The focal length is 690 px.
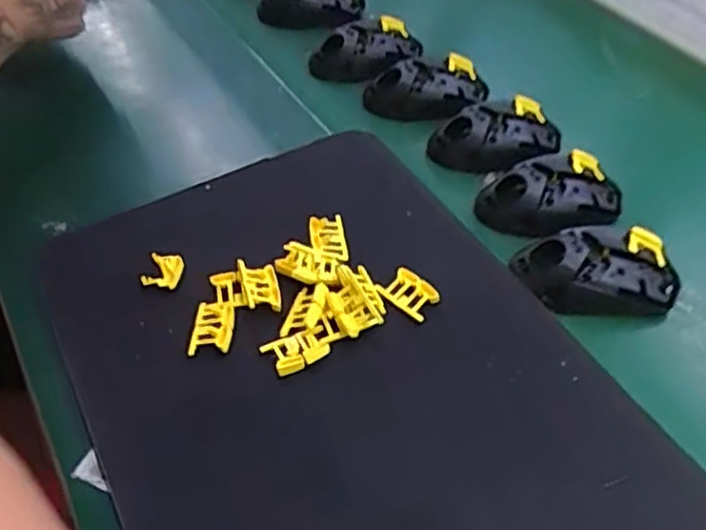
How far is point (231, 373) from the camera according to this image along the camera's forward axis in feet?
1.492

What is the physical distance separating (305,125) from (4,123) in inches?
12.20

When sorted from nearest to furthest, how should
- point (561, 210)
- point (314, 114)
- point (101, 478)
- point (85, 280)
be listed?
point (101, 478) → point (85, 280) → point (561, 210) → point (314, 114)

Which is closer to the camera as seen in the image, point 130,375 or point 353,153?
point 130,375

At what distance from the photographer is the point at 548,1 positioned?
1035 mm

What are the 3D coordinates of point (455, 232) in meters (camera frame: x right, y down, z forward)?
(0.082, -0.026, 0.550)

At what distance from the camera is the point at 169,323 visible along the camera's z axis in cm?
47.4

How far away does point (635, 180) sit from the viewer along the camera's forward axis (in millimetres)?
1015

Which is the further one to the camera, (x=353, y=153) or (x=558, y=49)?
(x=558, y=49)

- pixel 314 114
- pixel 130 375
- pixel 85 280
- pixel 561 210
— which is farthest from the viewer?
pixel 314 114

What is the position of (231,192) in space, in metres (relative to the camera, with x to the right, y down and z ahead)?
(-0.102, -0.061, 0.573)

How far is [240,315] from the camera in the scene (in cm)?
48.2

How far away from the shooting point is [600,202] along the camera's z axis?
0.555 metres

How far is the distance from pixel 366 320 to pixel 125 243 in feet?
0.645

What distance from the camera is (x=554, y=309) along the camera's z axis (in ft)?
1.617

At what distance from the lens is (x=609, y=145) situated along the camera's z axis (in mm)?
1049

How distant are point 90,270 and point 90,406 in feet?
0.381

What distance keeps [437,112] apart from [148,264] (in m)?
0.316

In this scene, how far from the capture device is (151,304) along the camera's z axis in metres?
0.487

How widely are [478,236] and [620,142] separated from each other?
1.926ft

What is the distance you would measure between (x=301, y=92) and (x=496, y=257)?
0.306m

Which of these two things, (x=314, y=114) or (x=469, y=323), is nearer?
(x=469, y=323)

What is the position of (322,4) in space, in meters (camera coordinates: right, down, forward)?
(-0.035, -0.295, 0.777)
